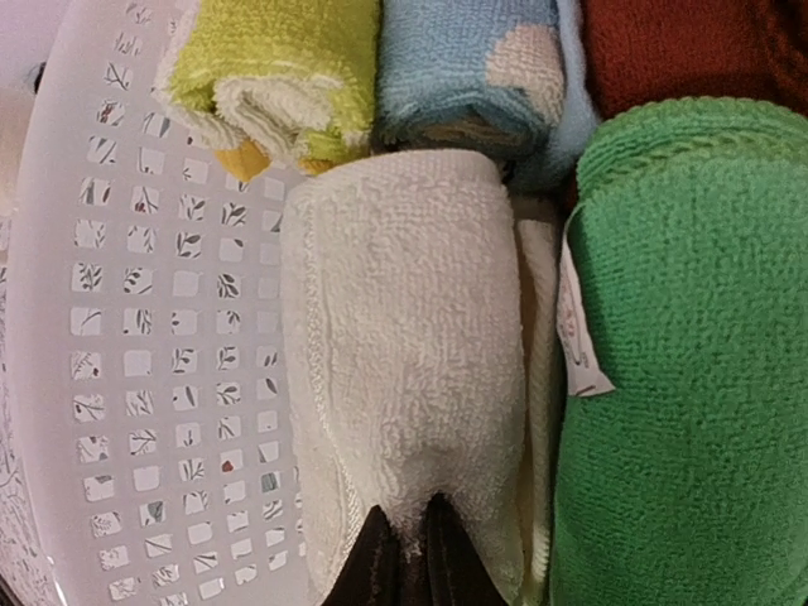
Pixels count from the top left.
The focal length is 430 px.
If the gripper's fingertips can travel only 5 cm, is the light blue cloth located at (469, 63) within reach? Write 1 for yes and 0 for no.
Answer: 0
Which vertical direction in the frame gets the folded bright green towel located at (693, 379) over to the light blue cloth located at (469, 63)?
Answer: up
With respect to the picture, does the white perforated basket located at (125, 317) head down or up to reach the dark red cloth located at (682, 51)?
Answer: up
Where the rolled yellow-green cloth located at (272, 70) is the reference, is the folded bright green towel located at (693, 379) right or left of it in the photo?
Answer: right
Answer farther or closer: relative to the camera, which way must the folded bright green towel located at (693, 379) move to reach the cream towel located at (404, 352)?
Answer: farther
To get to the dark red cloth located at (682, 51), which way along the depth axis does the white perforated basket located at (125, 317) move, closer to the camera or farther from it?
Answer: closer
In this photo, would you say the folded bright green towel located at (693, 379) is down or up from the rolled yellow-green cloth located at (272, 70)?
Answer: down
